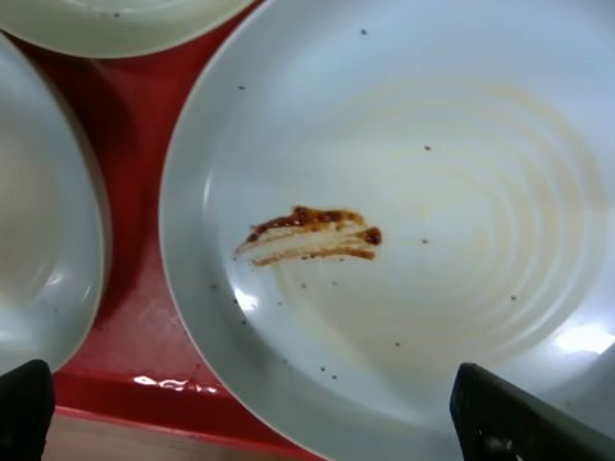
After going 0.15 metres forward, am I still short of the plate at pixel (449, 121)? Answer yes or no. no
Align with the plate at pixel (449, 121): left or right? right
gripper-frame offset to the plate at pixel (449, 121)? right 0.065 metres, up 0.047 metres and forward 0.069 metres
